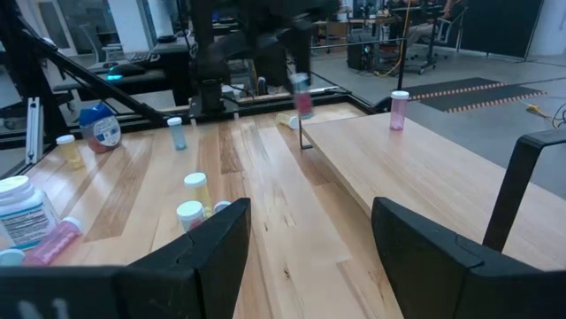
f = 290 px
**Question:** Tap the white cap seen at column 195, row 180 on its left side, camera view. Does the white cap seen at column 195, row 180 end up farther or closer, relative to the pink bottle seen at column 400, row 96?
**Answer:** closer

**Question:** If the aim is to nudge the pink bottle seen at column 400, row 96 so it ends up nearer the white cap seen at column 195, row 180, should the gripper contact the pink bottle seen at column 400, row 96 on its right or left side from the camera's perspective?
**Answer:** right

